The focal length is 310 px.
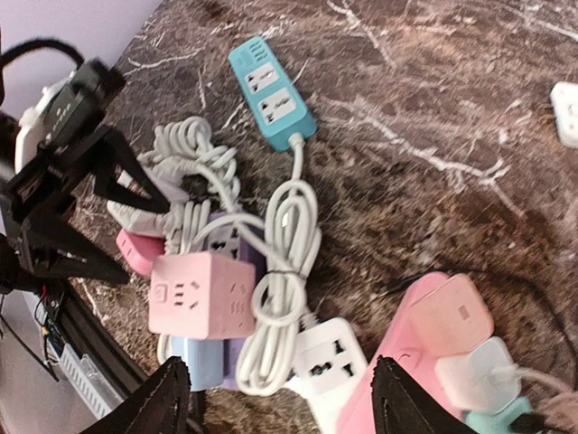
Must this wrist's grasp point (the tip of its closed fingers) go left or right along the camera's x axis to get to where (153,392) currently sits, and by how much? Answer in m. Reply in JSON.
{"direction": "left", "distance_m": 0.034}

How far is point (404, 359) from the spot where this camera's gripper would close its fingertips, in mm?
116

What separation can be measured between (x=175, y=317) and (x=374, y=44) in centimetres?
33.9

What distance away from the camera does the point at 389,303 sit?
232 mm

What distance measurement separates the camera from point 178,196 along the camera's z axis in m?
0.30

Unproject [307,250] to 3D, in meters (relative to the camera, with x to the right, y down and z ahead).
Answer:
(0.021, 0.025, 0.240)

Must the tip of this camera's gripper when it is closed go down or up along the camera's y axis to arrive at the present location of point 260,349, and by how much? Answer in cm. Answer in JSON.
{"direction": "down", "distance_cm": 4.3}

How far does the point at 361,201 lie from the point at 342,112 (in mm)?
98

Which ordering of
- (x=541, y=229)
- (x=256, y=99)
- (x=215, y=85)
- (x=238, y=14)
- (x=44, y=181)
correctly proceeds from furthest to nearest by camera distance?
(x=238, y=14) → (x=215, y=85) → (x=256, y=99) → (x=541, y=229) → (x=44, y=181)

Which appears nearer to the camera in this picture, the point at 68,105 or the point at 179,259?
the point at 68,105

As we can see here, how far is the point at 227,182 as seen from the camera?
0.969 feet

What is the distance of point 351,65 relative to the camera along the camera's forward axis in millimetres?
310

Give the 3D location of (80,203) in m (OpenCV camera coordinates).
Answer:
(-0.335, -0.023, 0.445)

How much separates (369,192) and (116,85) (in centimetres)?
21.4

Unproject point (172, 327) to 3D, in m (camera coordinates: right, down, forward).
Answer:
(-0.076, 0.076, 0.198)

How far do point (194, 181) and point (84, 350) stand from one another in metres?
0.29

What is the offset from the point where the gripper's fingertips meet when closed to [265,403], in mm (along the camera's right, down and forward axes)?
(-14, 115, 151)

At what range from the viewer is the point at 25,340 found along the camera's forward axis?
0.43 m

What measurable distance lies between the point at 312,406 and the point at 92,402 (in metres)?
0.33

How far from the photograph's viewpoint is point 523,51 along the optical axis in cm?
23.2

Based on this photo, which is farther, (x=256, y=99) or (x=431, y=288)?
(x=256, y=99)

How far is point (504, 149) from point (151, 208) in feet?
1.03

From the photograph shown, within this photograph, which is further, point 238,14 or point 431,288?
point 238,14

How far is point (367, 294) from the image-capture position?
241 millimetres

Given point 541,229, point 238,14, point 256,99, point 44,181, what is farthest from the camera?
point 238,14

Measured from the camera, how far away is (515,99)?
0.23m

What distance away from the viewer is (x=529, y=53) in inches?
9.00
